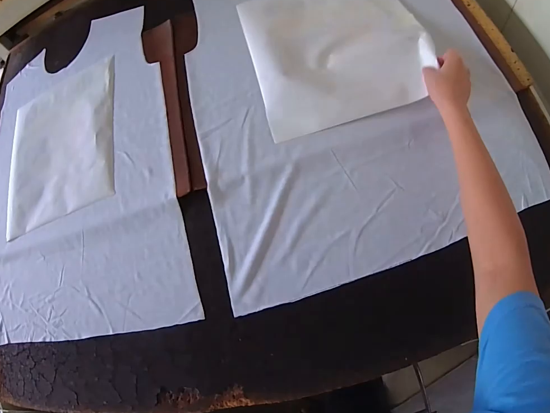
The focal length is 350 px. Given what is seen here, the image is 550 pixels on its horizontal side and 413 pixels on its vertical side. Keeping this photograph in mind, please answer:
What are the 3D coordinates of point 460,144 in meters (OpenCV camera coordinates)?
(0.229, -0.073, 0.376)

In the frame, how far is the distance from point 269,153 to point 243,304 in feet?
0.75

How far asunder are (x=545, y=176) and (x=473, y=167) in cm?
23.0

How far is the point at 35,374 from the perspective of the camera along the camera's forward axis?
498 millimetres

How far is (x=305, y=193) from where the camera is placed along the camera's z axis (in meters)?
0.50

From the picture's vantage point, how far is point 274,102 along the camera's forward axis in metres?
0.54

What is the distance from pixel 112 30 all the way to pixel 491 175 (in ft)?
2.72

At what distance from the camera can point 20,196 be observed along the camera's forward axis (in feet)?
1.96

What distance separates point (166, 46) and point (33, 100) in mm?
394

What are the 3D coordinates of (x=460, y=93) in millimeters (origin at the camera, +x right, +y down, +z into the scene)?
(252, -150, 401)

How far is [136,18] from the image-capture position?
0.68 meters

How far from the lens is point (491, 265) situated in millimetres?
306

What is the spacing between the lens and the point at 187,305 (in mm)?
491

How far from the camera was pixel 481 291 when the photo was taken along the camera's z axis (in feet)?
1.00

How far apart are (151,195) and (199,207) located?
8.8 centimetres

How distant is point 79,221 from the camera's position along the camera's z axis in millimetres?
557

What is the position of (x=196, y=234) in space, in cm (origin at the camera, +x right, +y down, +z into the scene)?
(-12.0, 4.3, 51.8)

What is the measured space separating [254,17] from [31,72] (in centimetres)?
64.3
